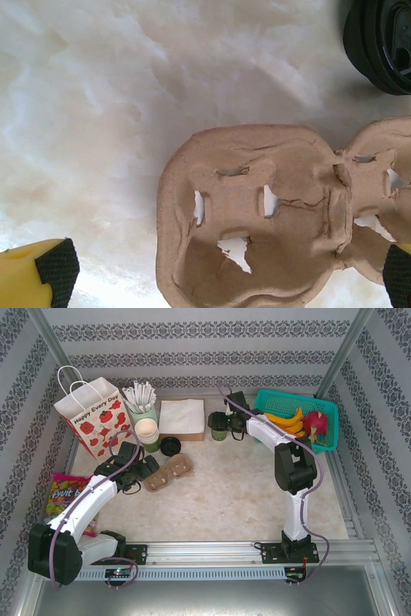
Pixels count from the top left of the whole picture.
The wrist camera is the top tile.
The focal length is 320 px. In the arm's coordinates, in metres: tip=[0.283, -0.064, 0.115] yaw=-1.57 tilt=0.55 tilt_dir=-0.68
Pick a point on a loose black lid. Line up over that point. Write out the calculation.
Loose black lid: pixel (405, 25)
Spot straight below the gripper: (185, 210)
Offset right in the picture ~ 0.159 m
Offset up in the picture ~ 0.112 m
Picture right, in the arm's axes = (cos(yaw), sin(yaw)) = (cos(-1.57), sin(-1.57)) = (0.001, -1.000)
Picture up, in the arm's axes = (-sin(yaw), cos(yaw)) = (1.000, 0.001)
Move = offset right * picture right + offset up * picture up = 0.159 * (0.001, -1.000) + 0.112 * (1.000, 0.001) = (0.112, -0.159) m
New position = tip + move = (0.283, -0.064) + (0.112, -0.159) = (0.395, -0.223) m
Distance to move = sqrt(0.112**2 + (-0.159)**2) = 0.194 m
Lined up to begin with (within 0.02 m)? 0.194 >= 0.02, so no
